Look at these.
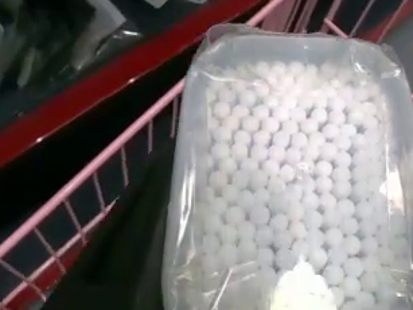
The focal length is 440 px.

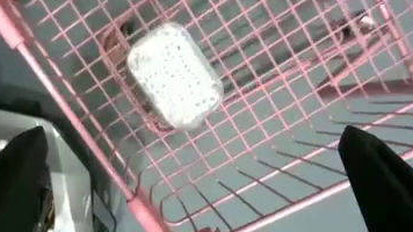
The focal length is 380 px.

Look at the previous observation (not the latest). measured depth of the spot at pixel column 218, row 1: 661mm
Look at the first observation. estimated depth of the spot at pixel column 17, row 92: 590mm
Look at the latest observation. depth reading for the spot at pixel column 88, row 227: 834mm
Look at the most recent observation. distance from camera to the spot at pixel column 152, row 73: 343mm
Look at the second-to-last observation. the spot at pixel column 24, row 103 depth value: 594mm
